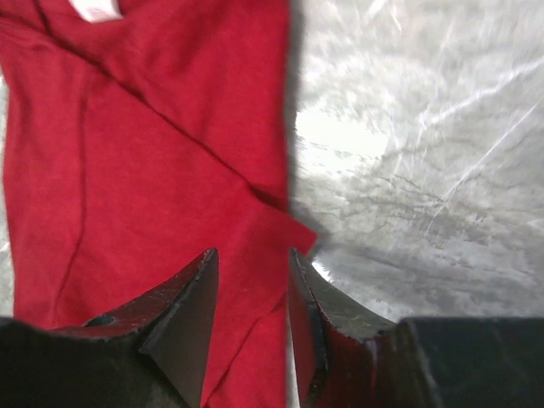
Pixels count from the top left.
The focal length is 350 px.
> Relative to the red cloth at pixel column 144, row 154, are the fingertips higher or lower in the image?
The fingertips are lower in the image.
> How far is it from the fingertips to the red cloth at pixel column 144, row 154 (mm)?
104 millimetres in a straight line.
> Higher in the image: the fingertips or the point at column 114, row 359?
In the image, the fingertips appear higher than the point at column 114, row 359.
